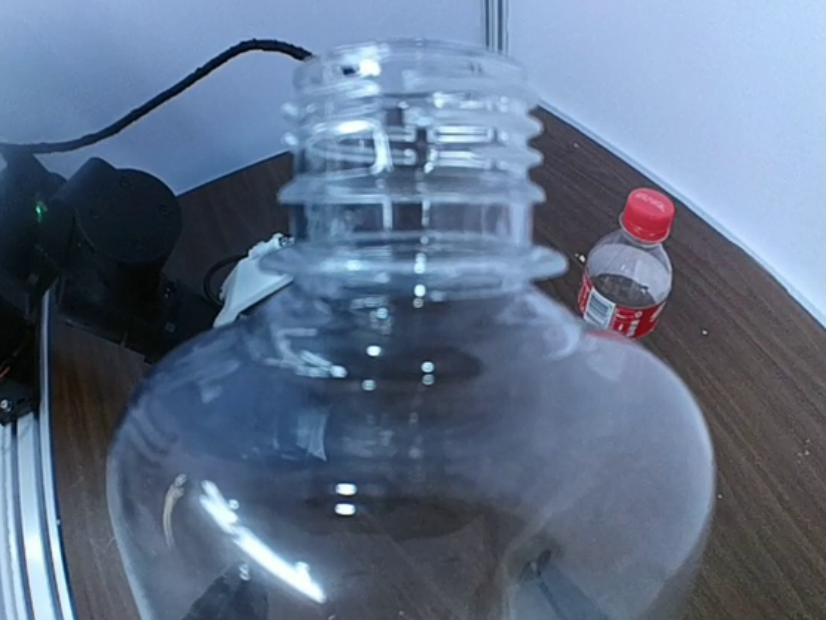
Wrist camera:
### Gripper's trailing side when heading for the red cap near (648,214), camera view: right or left?
left

### If you were moving the red cap near (648,214) instead, would you move it right or left, as the camera sees it, to put it dead centre?
left

